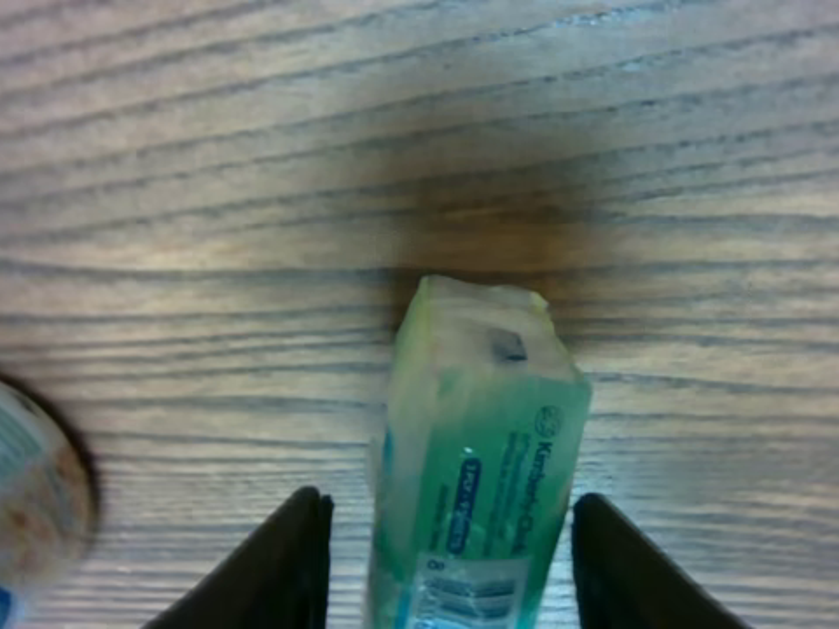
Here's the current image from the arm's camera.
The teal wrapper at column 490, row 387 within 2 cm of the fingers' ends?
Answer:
No
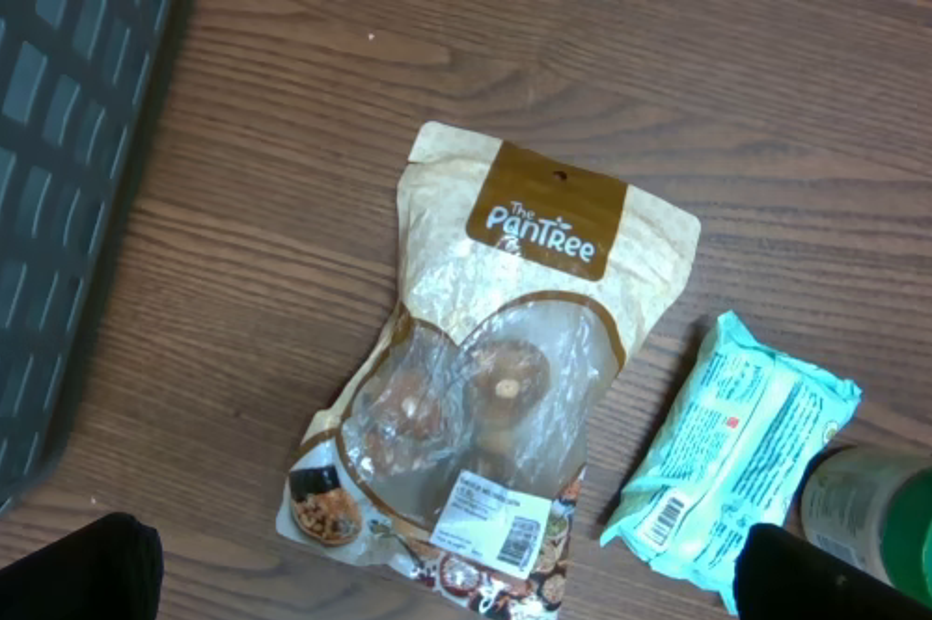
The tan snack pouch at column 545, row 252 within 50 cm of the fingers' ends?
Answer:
Yes
